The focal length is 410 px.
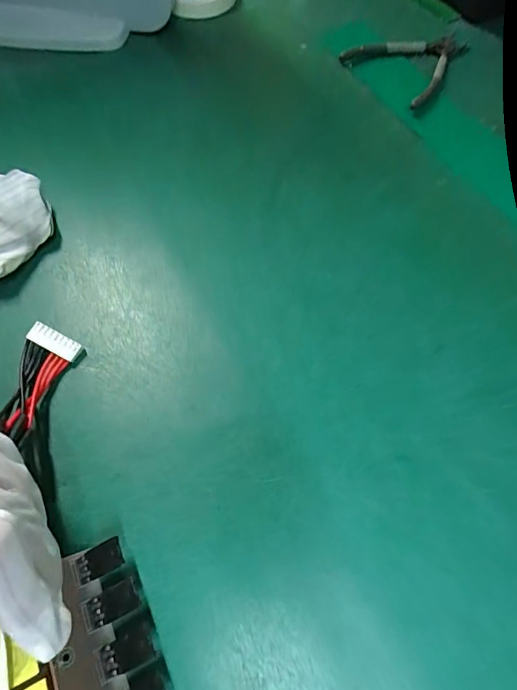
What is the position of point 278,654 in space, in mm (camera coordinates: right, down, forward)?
(11, 169, 223)

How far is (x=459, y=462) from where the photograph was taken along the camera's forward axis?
27.0 centimetres

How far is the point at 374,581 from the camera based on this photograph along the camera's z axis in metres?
0.242

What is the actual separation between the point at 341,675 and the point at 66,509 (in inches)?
7.18

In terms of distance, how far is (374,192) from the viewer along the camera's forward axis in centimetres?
37.7

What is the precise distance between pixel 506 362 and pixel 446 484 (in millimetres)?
110

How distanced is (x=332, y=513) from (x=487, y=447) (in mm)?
116

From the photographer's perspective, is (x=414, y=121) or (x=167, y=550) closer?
(x=167, y=550)

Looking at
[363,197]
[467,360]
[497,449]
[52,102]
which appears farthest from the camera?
[52,102]

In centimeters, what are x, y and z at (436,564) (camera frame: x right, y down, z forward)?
(10.7, 13.2, 24.4)

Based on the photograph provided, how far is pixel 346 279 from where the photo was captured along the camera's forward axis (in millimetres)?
333

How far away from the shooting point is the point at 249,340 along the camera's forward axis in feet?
0.981

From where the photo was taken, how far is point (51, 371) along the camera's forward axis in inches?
10.97

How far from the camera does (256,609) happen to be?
9.21 inches

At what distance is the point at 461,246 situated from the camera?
34.9 centimetres

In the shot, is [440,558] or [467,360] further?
[467,360]

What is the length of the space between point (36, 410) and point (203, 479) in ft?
0.400

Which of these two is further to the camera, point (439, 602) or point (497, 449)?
point (497, 449)

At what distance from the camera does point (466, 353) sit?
12.13 inches

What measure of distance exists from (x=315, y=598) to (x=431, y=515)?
88 millimetres

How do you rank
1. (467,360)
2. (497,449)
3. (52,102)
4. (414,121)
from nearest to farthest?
1. (497,449)
2. (467,360)
3. (414,121)
4. (52,102)

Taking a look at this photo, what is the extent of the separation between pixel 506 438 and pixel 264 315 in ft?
0.621

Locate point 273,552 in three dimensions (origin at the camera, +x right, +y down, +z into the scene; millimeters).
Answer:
(9, 127, 249)
